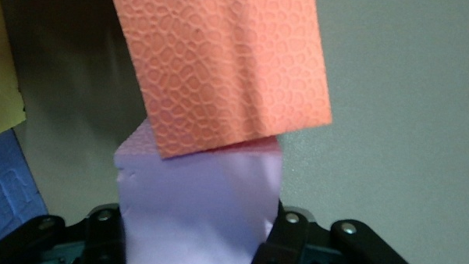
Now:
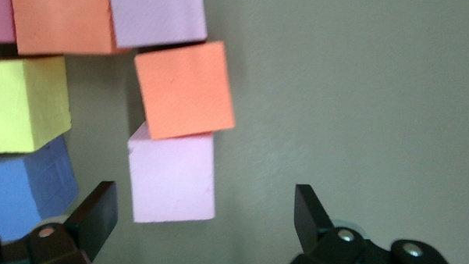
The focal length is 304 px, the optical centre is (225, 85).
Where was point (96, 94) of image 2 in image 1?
[61, 63]
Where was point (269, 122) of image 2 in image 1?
[352, 102]
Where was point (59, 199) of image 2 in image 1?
hidden
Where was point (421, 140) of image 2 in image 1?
out of view
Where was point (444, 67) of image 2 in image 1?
out of view
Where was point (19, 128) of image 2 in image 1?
out of view
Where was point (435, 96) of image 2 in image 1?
out of view
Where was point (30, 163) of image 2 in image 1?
out of view
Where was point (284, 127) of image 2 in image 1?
[376, 110]
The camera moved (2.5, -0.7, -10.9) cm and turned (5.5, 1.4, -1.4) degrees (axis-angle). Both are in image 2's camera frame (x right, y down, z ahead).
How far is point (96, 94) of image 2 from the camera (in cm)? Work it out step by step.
Same point in image 1: (61, 63)
Lens distortion: small
With the camera's turn undone = (61, 63) rotated by (-5.5, -1.4, 1.4) degrees = (52, 88)
Shift in x = 52 − 96 = -44 px
Pixels from centre = 52 − 225 = -173 px
Depth = (focal length × move right − pixels from centre × move ahead) ÷ shift = (304 × 2.5 − (-173) × (-10.9)) ÷ (-44) = (760 − 1885.7) ÷ (-44) = -1125.7 ÷ (-44) = 25.6 cm
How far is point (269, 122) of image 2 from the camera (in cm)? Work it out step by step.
Same point in image 1: (352, 102)
Lens distortion: small
With the camera's turn undone = (352, 102) rotated by (-5.5, -1.4, 1.4) degrees = (344, 134)
Shift in x = 344 − 269 = 75 px
Pixels from centre = 344 − 225 = 119 px
Depth = (focal length × move right − pixels from centre × move ahead) ÷ shift = (304 × 2.5 − 119 × (-10.9)) ÷ 75 = (760 − (-1297.1)) ÷ 75 = 2057.1 ÷ 75 = 27.4 cm
